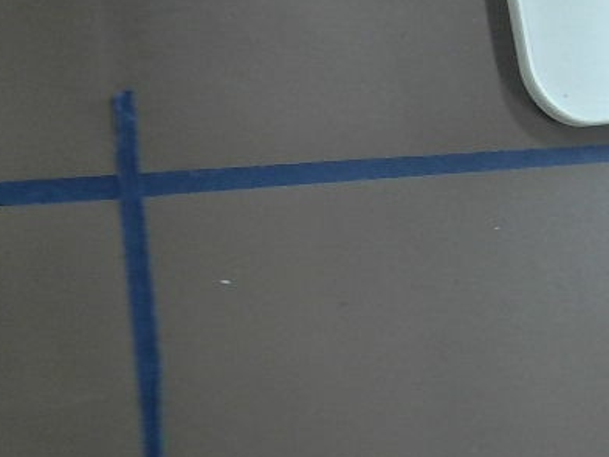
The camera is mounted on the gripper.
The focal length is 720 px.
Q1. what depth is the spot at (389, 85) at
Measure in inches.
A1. around 13.6 in

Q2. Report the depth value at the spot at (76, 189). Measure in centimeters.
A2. around 29.4 cm

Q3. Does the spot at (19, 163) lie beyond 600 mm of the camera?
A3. no

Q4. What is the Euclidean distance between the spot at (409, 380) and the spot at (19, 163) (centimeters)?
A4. around 18.6 cm

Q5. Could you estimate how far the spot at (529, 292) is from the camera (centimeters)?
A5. around 35.2 cm

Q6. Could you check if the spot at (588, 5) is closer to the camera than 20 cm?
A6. no

